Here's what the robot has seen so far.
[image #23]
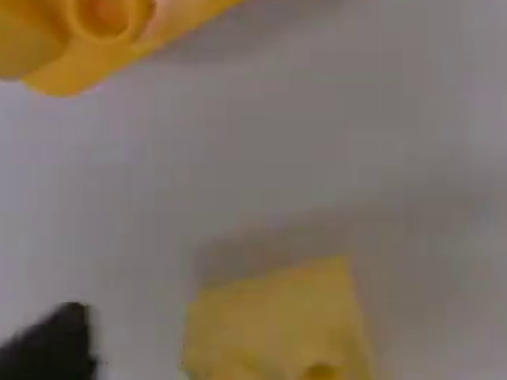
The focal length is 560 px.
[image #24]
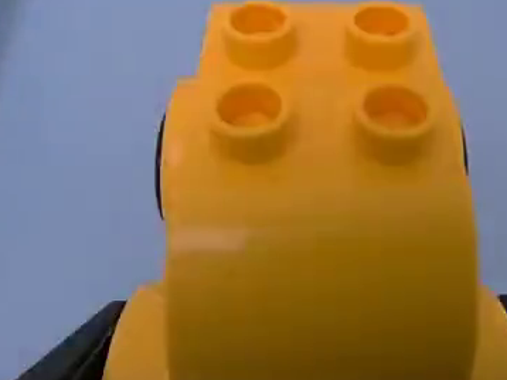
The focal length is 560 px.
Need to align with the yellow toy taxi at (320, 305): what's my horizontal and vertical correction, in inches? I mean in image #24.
The move is 0.0 inches to the right and 1.1 inches up.
